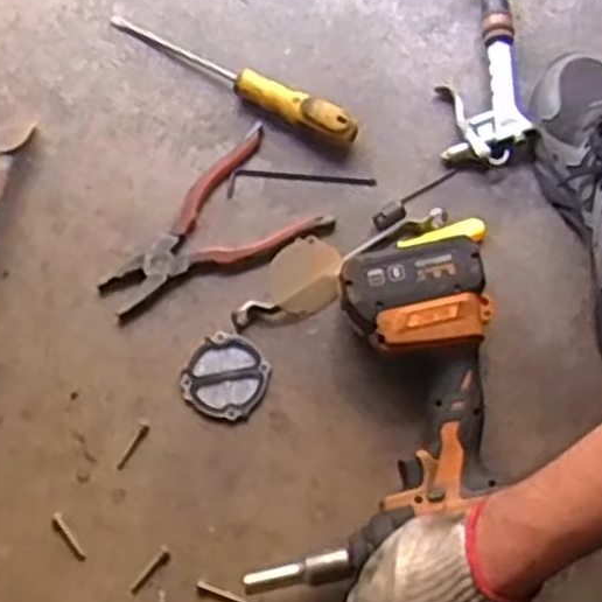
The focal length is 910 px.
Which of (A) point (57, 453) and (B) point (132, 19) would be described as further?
(B) point (132, 19)

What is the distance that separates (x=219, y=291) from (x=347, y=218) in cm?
12.3

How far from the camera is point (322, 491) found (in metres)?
0.717

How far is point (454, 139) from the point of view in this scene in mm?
780

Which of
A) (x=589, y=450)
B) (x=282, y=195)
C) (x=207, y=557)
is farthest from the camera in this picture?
(x=282, y=195)

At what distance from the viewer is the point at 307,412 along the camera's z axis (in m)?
0.737

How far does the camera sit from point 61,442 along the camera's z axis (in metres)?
0.742

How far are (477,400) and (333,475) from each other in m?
0.131

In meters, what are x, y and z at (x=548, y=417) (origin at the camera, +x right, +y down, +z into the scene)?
(0.198, 0.093, 0.721)

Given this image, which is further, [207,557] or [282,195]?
[282,195]

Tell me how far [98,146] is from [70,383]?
211 millimetres

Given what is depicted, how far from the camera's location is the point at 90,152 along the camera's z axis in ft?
2.665

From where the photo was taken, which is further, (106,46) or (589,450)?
(106,46)

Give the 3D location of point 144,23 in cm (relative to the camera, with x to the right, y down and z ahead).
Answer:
(-14.4, -25.5, 83.8)

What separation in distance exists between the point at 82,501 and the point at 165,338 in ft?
0.458

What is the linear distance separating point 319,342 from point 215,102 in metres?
0.240

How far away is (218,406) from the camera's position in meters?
0.734

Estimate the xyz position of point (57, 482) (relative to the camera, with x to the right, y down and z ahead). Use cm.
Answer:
(-18.9, 14.1, 73.5)

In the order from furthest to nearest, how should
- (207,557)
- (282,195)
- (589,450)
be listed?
(282,195)
(207,557)
(589,450)

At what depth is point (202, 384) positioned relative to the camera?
2.420 ft

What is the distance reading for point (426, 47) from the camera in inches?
32.28

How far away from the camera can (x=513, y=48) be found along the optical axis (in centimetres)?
80.2

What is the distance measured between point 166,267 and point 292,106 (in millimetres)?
173
